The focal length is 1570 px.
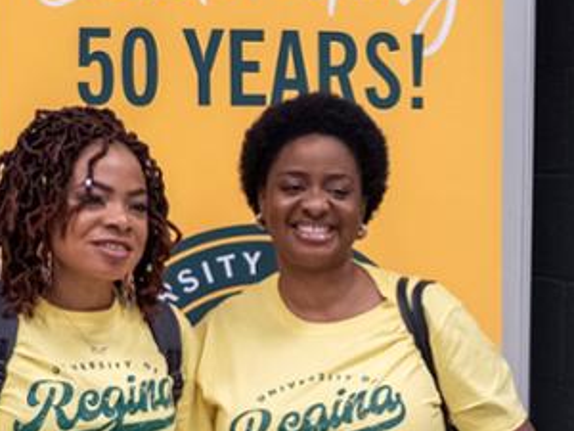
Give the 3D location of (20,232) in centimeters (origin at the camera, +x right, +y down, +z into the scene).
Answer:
(-42, 3, 253)

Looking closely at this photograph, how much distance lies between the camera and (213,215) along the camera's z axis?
10.6 feet

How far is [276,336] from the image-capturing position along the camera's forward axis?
8.71 ft

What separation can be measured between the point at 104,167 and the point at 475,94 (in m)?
1.14

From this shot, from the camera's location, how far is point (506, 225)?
3.44 metres

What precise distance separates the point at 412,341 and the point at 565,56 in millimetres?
1494

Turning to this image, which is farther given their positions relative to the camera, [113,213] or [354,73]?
[354,73]

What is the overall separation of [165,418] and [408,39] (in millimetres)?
1185

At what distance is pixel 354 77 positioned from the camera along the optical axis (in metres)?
3.33

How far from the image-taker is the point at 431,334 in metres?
2.66

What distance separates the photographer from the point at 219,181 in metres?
3.23

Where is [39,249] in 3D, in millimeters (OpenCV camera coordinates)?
(-389, 55, 2517)

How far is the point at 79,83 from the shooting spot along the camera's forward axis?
311 cm

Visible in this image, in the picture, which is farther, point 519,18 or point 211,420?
point 519,18

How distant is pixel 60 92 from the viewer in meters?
3.10

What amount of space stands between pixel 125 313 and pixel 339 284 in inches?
14.6

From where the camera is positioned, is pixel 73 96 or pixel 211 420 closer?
pixel 211 420

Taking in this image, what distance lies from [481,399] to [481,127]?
94cm

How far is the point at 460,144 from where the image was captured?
342 cm

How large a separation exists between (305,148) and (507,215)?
0.87m

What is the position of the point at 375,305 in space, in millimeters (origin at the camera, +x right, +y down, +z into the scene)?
(153, 155, 2703)
